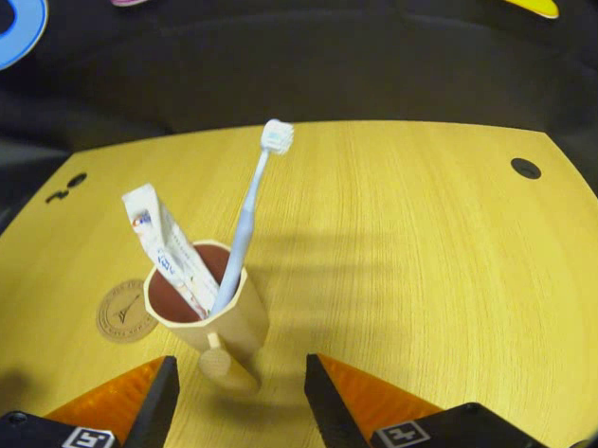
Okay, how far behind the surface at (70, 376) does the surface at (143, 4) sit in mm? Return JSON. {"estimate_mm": 51}
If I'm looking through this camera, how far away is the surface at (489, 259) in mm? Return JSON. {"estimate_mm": 275}
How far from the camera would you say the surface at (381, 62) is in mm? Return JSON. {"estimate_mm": 375}
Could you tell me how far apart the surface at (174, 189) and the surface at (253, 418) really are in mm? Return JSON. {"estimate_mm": 376}
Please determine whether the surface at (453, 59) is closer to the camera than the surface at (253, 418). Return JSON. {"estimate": false}
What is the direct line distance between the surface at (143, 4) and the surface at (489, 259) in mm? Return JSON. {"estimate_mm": 554}
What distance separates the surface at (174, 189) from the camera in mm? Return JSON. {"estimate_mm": 439}
